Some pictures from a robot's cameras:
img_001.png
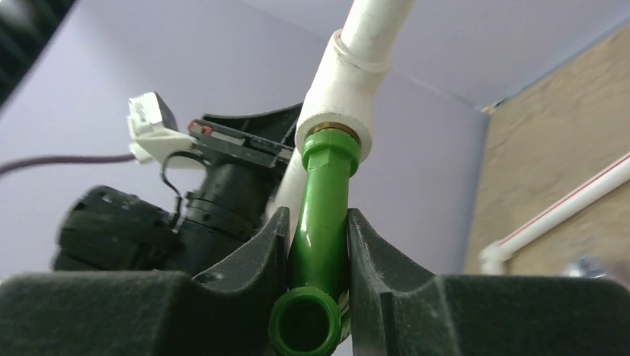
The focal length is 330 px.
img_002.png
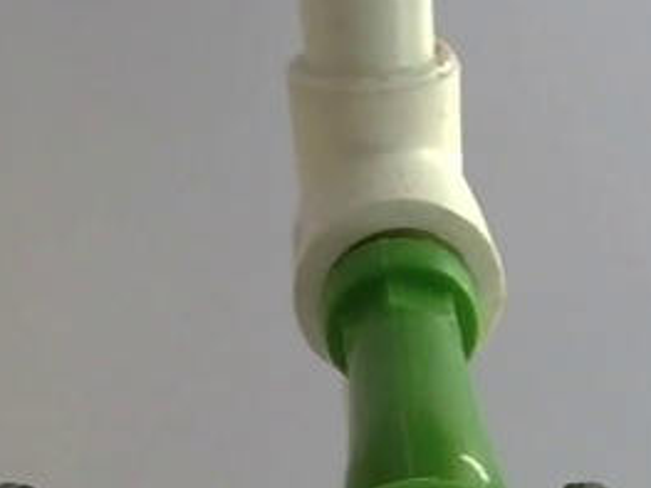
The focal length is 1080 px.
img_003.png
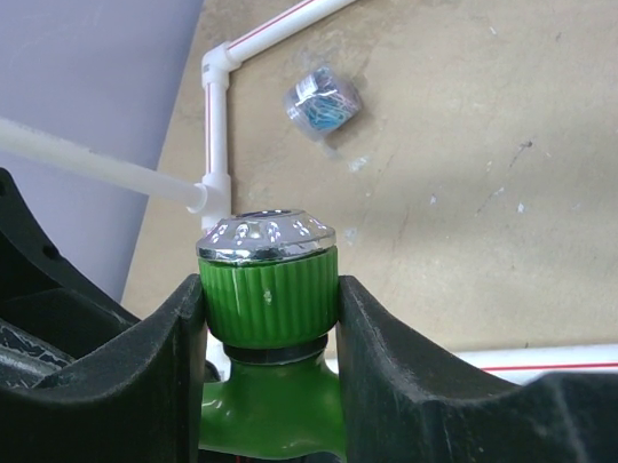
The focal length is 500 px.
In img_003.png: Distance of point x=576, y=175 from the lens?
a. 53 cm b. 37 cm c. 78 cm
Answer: b. 37 cm
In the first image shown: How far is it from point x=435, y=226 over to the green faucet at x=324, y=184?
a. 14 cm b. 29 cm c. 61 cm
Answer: c. 61 cm
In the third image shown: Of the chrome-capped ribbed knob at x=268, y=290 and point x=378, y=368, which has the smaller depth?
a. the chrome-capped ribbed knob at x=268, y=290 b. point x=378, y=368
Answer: b. point x=378, y=368
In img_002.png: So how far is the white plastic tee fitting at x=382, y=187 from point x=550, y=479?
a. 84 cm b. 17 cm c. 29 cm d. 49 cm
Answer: d. 49 cm
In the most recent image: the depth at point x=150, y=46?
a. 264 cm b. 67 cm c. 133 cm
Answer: b. 67 cm
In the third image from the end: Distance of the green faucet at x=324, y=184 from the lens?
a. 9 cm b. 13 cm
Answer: b. 13 cm
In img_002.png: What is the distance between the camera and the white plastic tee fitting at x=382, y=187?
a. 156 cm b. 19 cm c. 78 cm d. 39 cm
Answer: b. 19 cm
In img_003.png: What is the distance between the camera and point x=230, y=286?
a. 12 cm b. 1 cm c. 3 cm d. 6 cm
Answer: a. 12 cm
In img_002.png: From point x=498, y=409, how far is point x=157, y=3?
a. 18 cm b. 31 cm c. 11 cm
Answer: b. 31 cm
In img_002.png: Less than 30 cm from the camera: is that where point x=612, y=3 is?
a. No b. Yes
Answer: a. No
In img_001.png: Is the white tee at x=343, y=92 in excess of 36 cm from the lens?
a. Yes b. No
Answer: b. No
